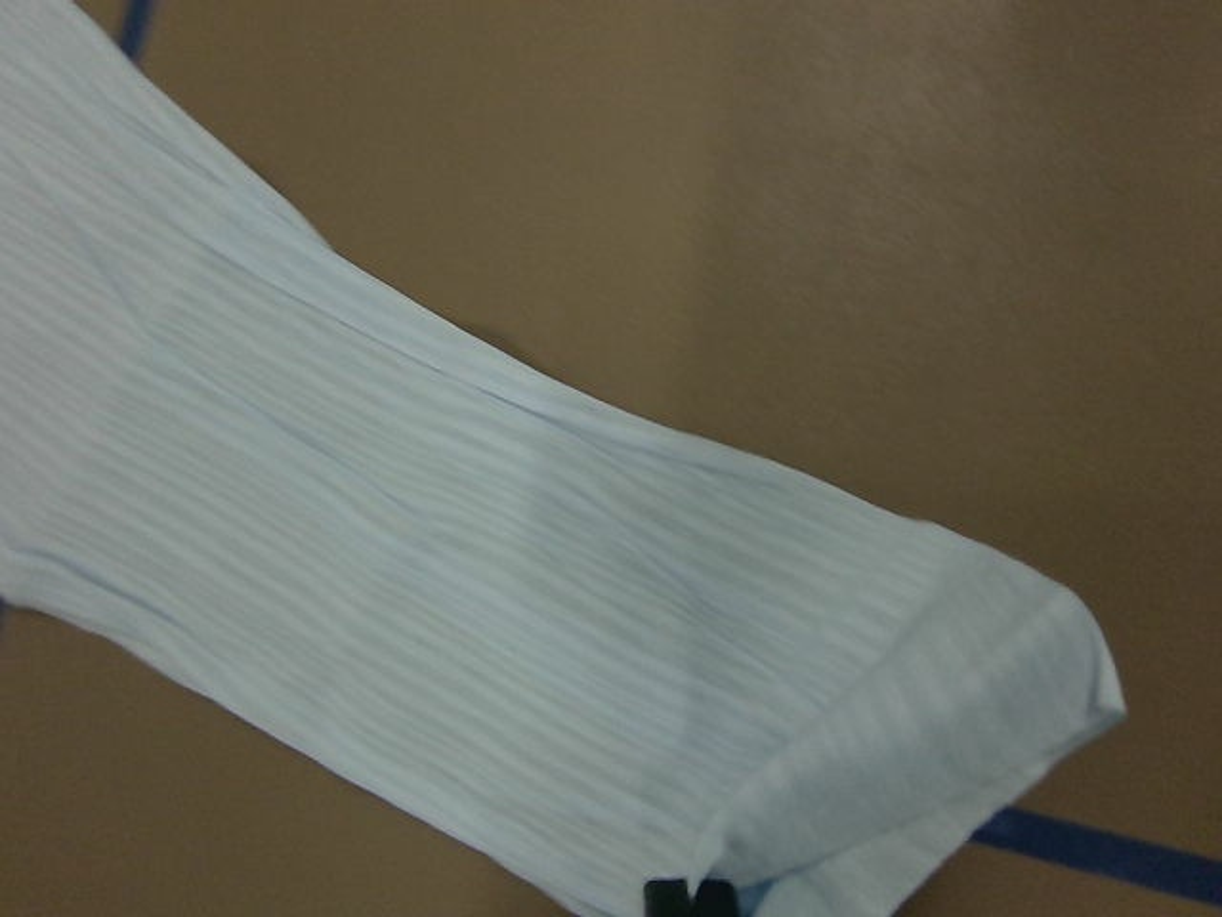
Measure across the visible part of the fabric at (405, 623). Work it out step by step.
Actual size ≈ 11.7 cm
Edge pixels: (324, 762), (549, 378)
Size in the image = √((549 − 324)² + (762 − 378)²) = 445 px
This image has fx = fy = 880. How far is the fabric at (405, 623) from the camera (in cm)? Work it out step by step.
Depth = focal length × actual size / size in the image = 880 × 11.7 / 445 = 23.1 cm
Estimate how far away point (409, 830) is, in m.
0.226
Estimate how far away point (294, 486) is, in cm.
24.3
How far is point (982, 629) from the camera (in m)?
0.201
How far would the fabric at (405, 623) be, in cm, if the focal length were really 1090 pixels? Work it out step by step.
Depth = focal length × actual size / size in the image = 1090 × 11.7 / 445 = 28.7 cm
